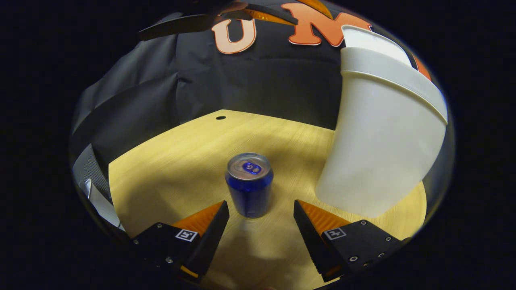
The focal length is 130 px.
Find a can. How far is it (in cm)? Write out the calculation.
Position in the image: (250, 174)
Edges: (226, 181), (270, 188)
Size in the image = √((270 − 226)² + (188 − 181)²) = 45 px
Physical size ≈ 5.1 cm
Depth = focal length × physical size ÷ size in the image = 130 × 5.1 ÷ 45 = 14.7 cm
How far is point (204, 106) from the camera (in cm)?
65.2
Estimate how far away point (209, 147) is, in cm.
37.2
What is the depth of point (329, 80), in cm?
33.1
